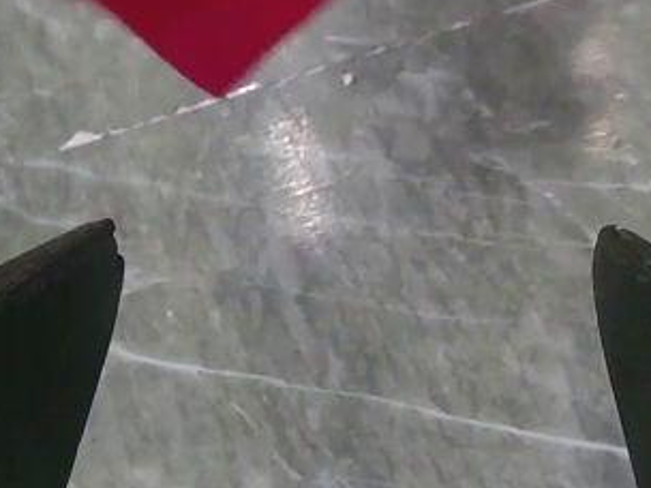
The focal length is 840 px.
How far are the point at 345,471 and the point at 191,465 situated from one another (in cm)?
7.2

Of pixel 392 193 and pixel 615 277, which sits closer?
pixel 615 277

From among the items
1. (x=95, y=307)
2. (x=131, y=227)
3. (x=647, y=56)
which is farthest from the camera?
(x=131, y=227)

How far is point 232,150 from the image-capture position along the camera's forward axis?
39.8cm

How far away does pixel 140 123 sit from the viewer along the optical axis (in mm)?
414

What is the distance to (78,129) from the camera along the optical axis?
0.425 metres

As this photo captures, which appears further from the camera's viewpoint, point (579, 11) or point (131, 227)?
point (131, 227)

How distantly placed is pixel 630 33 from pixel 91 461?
1.024ft

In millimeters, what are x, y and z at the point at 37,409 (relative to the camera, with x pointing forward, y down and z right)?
(121, 22, -39)

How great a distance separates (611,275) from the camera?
0.137 m

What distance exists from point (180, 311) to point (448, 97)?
0.519 ft

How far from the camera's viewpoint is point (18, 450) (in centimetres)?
11.7

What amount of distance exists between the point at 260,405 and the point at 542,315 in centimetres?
13.1

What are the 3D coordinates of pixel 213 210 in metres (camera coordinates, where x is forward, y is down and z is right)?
(0.400, -0.016, -0.052)

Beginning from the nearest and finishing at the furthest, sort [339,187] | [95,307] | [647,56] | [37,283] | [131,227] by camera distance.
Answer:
[37,283] < [95,307] < [647,56] < [339,187] < [131,227]

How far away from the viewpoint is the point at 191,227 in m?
0.403

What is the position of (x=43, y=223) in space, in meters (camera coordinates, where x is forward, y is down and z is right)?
(0.428, -0.011, -0.139)

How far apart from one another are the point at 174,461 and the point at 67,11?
0.229 m

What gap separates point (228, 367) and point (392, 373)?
0.077 meters

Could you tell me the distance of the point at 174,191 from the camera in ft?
1.333

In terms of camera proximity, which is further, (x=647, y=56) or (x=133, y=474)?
(x=133, y=474)

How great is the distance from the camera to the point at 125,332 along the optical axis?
41.0 centimetres

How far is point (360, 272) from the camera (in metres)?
0.376
